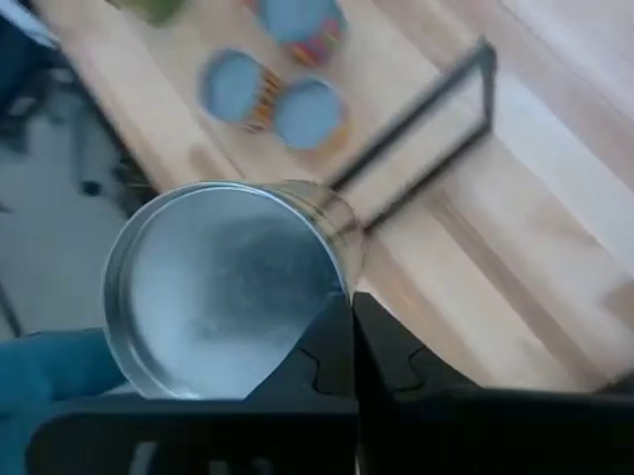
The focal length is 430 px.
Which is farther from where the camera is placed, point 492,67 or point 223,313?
point 492,67

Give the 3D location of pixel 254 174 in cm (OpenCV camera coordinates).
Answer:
(-7.0, -6.9, 47.1)

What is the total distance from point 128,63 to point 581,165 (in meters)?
0.519

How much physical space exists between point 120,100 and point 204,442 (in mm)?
598

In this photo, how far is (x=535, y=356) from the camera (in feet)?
1.227

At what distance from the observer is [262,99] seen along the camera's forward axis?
38.2cm

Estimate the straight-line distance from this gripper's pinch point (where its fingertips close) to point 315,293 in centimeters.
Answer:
1.4

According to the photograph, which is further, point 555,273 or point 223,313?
point 555,273

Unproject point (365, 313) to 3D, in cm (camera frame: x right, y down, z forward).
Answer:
(1.0, 1.6, 9.2)

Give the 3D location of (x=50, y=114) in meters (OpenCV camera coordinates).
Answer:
(-1.054, -0.488, 1.641)

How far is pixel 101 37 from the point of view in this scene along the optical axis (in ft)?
1.822

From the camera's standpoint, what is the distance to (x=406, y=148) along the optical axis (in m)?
0.403

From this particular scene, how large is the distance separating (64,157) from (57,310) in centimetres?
61.0

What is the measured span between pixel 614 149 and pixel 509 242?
4.21 inches

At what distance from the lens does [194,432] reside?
3.3 cm

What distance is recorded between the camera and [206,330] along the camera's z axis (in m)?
0.127

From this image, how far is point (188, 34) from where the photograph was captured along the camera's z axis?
502 mm

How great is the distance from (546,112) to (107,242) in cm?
154.2

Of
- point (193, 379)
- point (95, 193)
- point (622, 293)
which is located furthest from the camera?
point (95, 193)

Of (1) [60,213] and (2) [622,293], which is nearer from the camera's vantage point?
(2) [622,293]

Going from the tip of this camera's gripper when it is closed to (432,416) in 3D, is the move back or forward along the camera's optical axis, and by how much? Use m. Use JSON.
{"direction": "back", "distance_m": 0.058}

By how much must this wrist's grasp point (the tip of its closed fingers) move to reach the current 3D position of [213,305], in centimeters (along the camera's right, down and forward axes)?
(-3.7, 0.1, 1.7)

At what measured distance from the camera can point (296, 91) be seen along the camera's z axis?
40.6 centimetres

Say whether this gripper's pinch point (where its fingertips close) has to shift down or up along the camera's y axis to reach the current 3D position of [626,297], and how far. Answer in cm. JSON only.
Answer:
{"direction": "down", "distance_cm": 2.9}

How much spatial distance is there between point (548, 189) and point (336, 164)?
19.3cm

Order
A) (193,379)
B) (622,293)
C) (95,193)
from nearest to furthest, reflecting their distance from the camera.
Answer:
(193,379), (622,293), (95,193)

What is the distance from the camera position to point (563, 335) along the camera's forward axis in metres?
0.366
